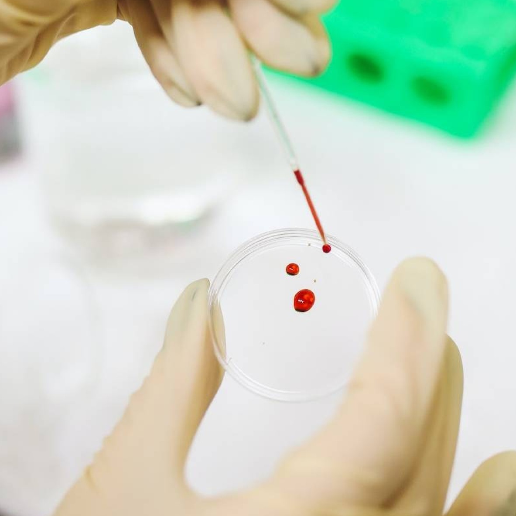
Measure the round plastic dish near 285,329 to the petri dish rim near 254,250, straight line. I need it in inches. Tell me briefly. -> The round plastic dish near 285,329 and the petri dish rim near 254,250 are 0.8 inches apart.
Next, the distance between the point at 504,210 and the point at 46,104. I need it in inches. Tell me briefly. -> The point at 46,104 lies at a distance from the point at 504,210 of about 5.8 inches.
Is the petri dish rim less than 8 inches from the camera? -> Nope.
